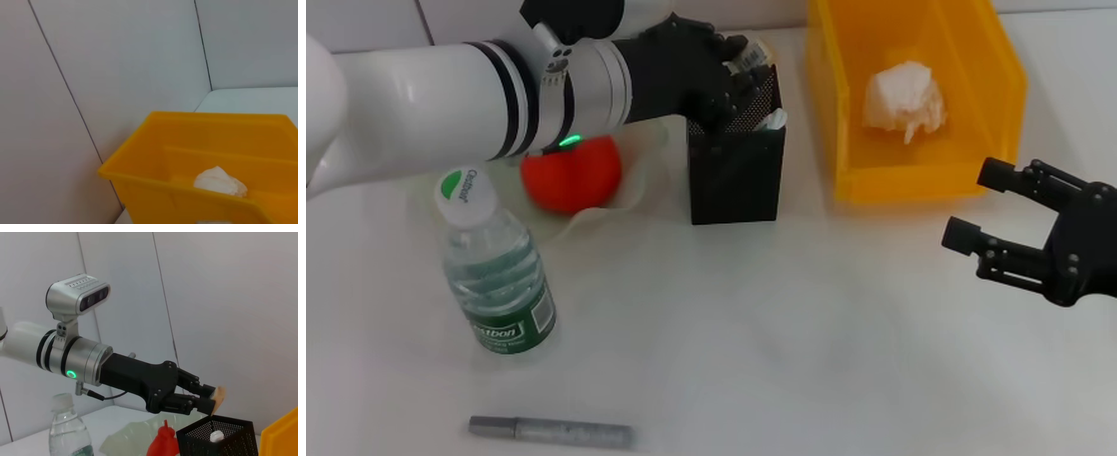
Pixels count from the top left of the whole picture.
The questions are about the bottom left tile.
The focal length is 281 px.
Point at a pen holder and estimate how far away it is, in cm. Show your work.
Pixel: (198, 444)
Edges: (176, 435), (254, 435)
Apparent span = 254 - 176 = 78 px
True span ~ 10.1 cm
Depth = focal length * true span / apparent span = 281 * 10.1 / 78 = 36.4 cm
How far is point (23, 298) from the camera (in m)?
0.865
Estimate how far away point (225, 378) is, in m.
0.604
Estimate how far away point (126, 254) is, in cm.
78.6
